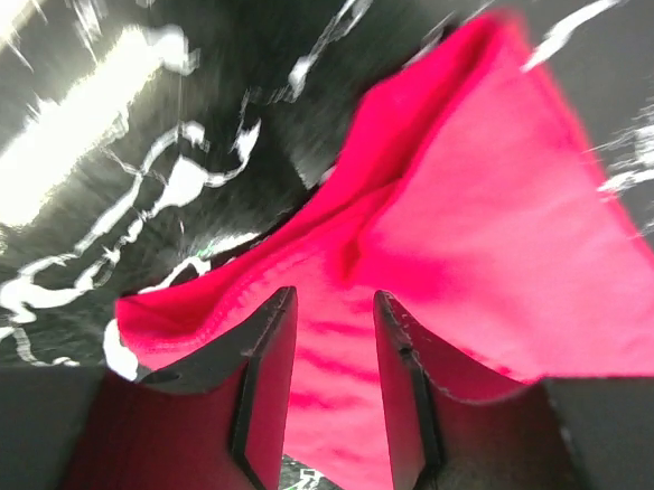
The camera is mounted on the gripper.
Query: what depth is point (185,479) at
A. 5.8 cm
B. 10.7 cm
Result: A.
Query: Next, the distance between point (477,97) and point (431,283).
A. 8.6 cm
B. 25.3 cm
C. 5.0 cm
D. 14.7 cm
Result: A.
Query: Can you estimate how far point (76,37) is from point (185,479)?
A. 3.4 cm
B. 14.8 cm
C. 1.7 cm
D. 7.1 cm
Result: B.
Query: How much greater is the camera distance to point (360,300) than to point (76,37)?
A. 23.5 cm
B. 11.6 cm
C. 5.8 cm
D. 2.9 cm
Result: C.
Query: Estimate how far from the lens point (526,267) is.
A. 22.3 cm
B. 11.9 cm
Result: A.
